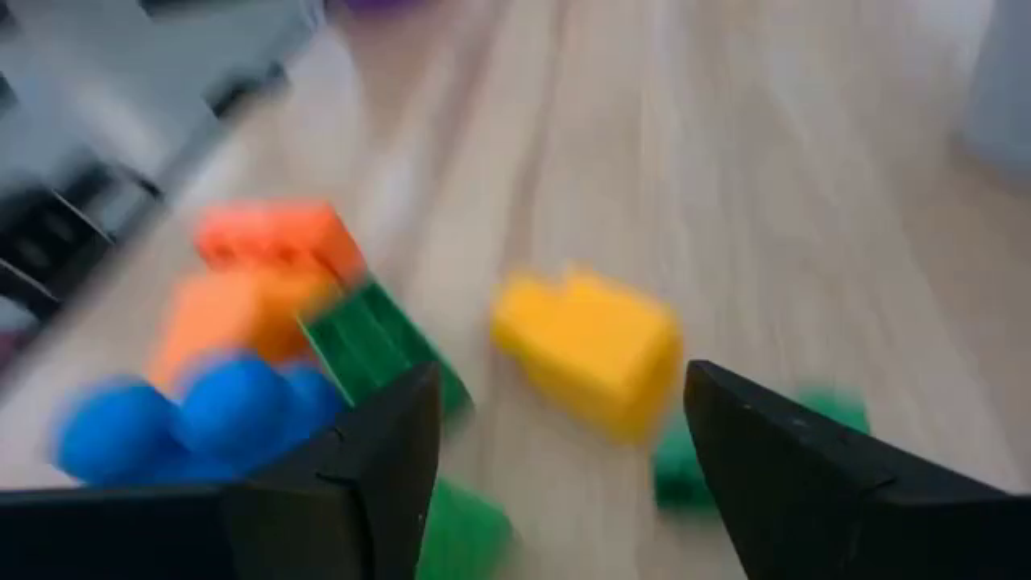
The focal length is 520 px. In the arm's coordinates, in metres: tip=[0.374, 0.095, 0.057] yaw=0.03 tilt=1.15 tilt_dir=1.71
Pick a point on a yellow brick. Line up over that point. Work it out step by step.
Yellow brick: pixel (588, 348)
Spot straight below the gripper: (605, 493)
Offset right in the picture ~ 0.002 m
Offset up in the picture ~ 0.027 m
Picture right, in the arm's axes = (cos(yaw), sin(yaw)) = (cos(0.03), sin(0.03)) = (1.000, 0.030)
Picture up, in the arm's axes = (-sin(yaw), cos(yaw)) = (-0.030, 1.000)
Move = offset right * picture right + offset up * picture up = 0.002 * (1.000, 0.030) + 0.027 * (-0.030, 1.000) = (0.001, 0.027) m
New position = tip + move = (0.374, 0.095) + (0.001, 0.027) = (0.375, 0.122) m
Distance to move = sqrt(0.001**2 + 0.027**2) = 0.027 m
Lined up already (within 0.02 m)? 0.027 >= 0.02, so no
